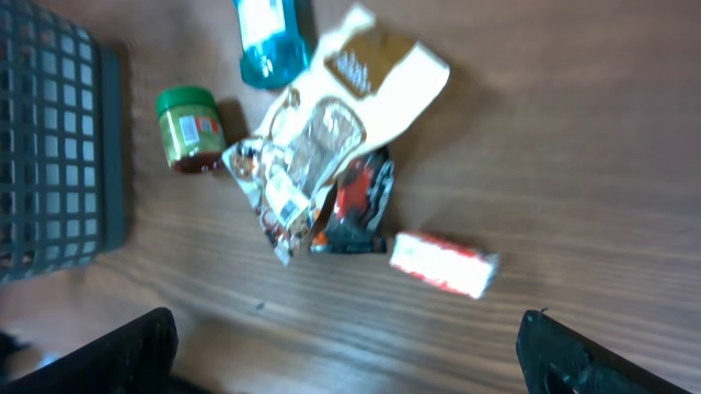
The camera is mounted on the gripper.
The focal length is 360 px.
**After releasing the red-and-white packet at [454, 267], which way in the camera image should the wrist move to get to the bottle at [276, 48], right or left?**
left

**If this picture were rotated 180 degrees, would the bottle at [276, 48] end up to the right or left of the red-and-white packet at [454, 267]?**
right

